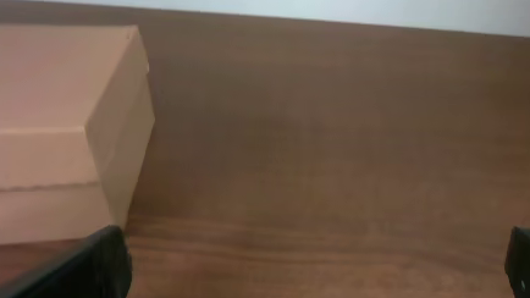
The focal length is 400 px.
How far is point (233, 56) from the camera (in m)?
0.507
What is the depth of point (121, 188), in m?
0.284
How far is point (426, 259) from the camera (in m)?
0.286
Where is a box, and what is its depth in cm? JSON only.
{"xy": [44, 115], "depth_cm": 22.1}
